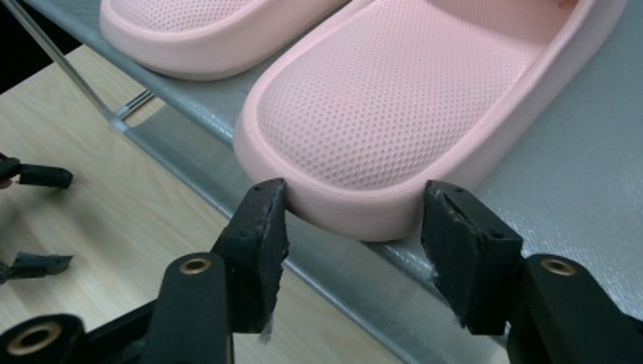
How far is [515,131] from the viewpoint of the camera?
0.138 metres

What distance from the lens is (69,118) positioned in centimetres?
41.8

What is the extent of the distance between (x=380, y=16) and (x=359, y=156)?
0.317 ft

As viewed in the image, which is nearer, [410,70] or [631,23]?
[410,70]

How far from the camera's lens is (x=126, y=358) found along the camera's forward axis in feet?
0.207

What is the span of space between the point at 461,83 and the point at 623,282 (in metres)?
0.100

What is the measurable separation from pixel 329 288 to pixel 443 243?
0.750 ft

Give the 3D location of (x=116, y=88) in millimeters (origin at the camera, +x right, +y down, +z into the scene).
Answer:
(-259, -119, 438)

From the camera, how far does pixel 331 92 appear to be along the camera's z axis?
153mm

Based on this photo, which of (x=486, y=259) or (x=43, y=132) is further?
(x=43, y=132)

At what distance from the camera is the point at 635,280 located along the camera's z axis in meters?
0.123

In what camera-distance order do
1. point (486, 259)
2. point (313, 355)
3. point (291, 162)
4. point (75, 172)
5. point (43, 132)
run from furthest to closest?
1. point (43, 132)
2. point (75, 172)
3. point (313, 355)
4. point (291, 162)
5. point (486, 259)

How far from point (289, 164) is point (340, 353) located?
0.706 feet

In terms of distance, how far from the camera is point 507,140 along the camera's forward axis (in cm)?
13.6

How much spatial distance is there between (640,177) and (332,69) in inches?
5.52

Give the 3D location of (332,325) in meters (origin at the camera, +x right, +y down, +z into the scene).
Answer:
(0.010, 0.120, 0.289)

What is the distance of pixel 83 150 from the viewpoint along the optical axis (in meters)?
0.393

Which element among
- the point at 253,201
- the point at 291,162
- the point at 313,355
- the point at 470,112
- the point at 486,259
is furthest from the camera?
the point at 313,355

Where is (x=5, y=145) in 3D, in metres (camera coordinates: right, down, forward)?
(-0.366, -0.042, 0.402)

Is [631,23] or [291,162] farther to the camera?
[631,23]

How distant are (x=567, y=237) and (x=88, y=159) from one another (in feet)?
1.446

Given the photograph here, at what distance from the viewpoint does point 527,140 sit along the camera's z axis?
0.156 m

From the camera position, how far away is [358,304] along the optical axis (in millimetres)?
293
